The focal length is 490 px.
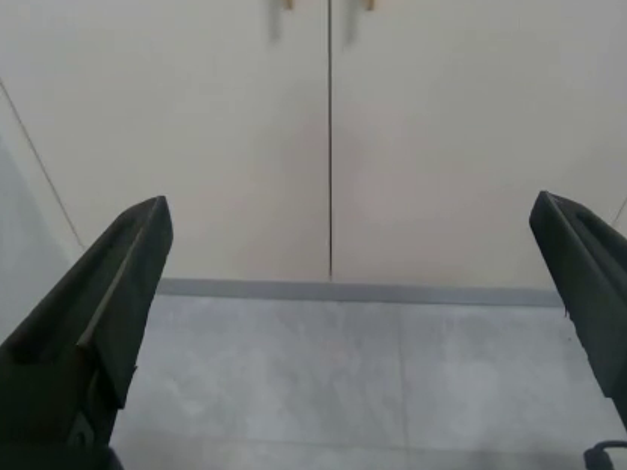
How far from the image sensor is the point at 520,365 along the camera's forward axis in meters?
0.78

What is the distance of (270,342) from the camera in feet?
2.69

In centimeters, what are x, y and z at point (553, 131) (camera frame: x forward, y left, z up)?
(57.9, -29.0, 12.5)

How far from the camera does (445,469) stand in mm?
685

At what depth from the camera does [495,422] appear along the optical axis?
2.379 ft

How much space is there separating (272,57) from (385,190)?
0.23 meters

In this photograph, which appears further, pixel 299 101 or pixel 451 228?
pixel 451 228

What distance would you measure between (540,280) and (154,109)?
618 mm

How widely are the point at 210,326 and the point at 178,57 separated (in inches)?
18.49

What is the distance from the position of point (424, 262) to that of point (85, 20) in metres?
0.55

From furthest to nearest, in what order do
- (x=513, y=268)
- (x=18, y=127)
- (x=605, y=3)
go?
1. (x=513, y=268)
2. (x=18, y=127)
3. (x=605, y=3)

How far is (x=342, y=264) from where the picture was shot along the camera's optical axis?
753mm

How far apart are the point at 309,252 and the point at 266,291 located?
0.16 metres

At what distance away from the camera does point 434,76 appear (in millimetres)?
539

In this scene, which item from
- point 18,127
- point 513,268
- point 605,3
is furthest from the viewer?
point 513,268

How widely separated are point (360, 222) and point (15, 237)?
1.561ft

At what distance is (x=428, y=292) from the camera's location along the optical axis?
0.84 m

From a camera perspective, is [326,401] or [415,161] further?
[326,401]

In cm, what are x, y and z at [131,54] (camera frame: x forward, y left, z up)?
(53.8, 20.3, 20.1)

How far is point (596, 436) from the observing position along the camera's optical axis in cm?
70.7

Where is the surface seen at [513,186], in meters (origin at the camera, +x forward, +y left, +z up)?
(0.636, -0.263, 0.065)

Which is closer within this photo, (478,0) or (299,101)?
(478,0)

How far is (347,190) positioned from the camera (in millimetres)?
654
